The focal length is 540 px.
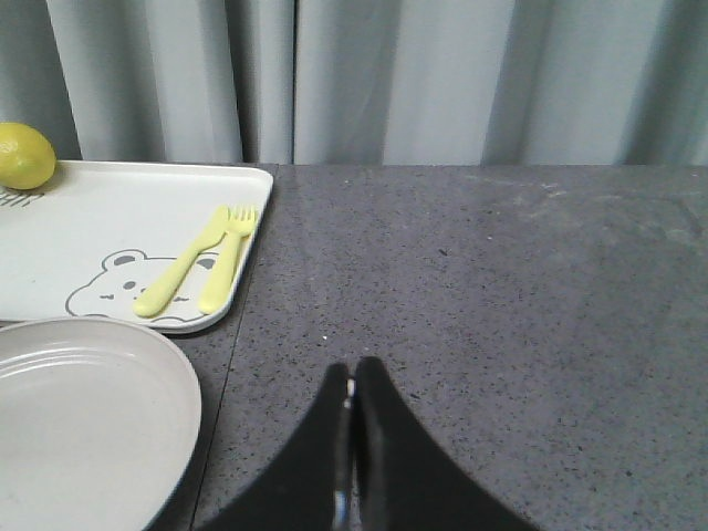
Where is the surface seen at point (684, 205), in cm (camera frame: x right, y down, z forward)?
(35.0, -5.0, 57.7)

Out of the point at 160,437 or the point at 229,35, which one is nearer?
the point at 160,437

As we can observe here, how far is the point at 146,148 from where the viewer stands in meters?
0.676

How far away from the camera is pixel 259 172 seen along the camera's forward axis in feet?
1.944

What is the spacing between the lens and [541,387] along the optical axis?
14.14 inches

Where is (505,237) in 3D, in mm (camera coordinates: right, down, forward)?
(146, -14, 518)

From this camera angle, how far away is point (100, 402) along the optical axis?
339mm

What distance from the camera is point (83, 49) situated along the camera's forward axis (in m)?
0.580

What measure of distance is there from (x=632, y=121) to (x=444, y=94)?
0.225 m

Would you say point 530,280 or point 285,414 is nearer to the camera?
point 285,414

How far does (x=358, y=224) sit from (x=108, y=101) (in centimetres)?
32.7

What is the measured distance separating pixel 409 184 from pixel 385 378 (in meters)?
0.519

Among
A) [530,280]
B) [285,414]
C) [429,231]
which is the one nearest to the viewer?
[285,414]

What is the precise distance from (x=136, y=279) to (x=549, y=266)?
0.349m

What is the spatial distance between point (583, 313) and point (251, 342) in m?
0.254

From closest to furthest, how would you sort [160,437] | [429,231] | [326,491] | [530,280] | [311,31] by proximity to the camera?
[326,491], [160,437], [530,280], [429,231], [311,31]

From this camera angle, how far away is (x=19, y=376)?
352 mm

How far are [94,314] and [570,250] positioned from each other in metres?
0.404

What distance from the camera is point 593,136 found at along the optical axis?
656 millimetres

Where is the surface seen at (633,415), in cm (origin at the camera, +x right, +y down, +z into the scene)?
(17.6, 10.1, 34.2)

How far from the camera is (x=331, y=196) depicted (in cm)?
58.0

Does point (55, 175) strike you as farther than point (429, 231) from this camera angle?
Yes

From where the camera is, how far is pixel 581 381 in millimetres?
365
